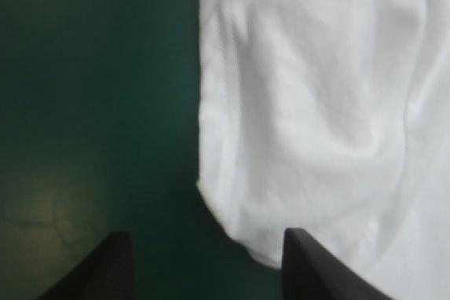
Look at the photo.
Only counting the approach direction, the cloth at x=328, y=115 is forward of the fingertip plane by 0.06 meters.
Horizontally, the cloth at x=328, y=115 is offset from the gripper to the right.
In the eye-in-hand camera, the up/down gap between the gripper's aim and the cloth at x=328, y=115 is 0.03 meters up.
